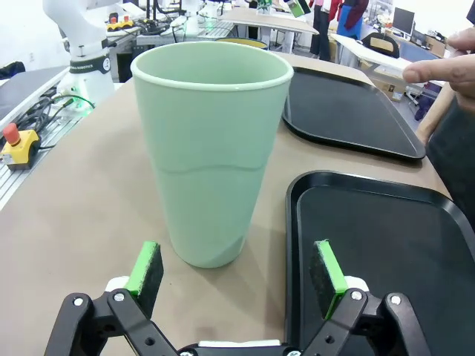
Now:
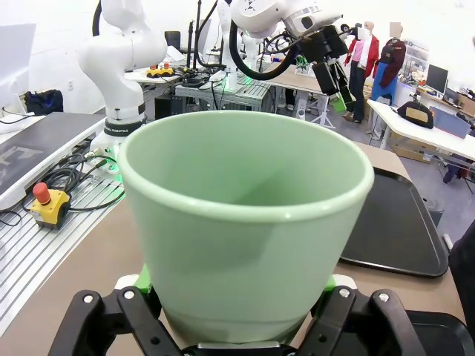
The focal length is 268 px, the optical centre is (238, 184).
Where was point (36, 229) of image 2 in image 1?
[8, 174]
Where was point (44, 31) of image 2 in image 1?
[1, 8]
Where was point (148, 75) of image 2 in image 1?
[108, 29]
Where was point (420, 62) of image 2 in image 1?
[386, 6]
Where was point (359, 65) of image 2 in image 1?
[323, 9]
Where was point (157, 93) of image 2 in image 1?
[119, 49]
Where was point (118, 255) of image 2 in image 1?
[87, 154]
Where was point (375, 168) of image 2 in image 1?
[340, 76]
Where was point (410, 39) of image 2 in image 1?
out of view
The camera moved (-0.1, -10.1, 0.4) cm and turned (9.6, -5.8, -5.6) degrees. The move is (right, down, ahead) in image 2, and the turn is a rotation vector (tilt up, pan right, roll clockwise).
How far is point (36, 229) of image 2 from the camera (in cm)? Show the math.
Same point in image 1: (8, 174)
Lens distortion: too large to triangulate
Estimated depth ≈ 51.3 cm
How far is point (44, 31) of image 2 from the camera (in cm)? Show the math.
Same point in image 1: (1, 8)
Lens distortion: too large to triangulate
Estimated depth ≈ 196.3 cm
